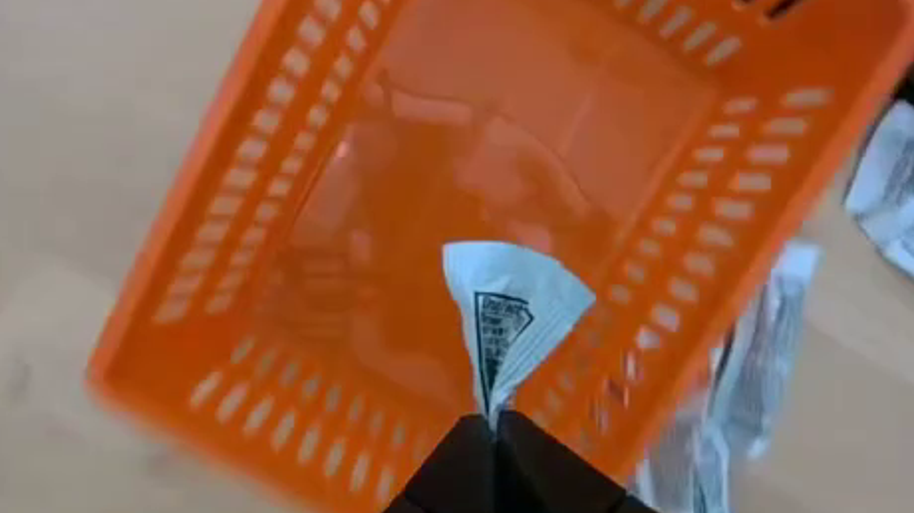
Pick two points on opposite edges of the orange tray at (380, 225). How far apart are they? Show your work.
Actual span ≈ 11.1 cm
Edges: (243, 48), (741, 309)
Span in the image = √((741 - 243)² + (309 - 48)²) = 562 px
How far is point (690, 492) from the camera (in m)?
0.190
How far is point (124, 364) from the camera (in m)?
0.135
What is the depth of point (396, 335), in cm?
18.4
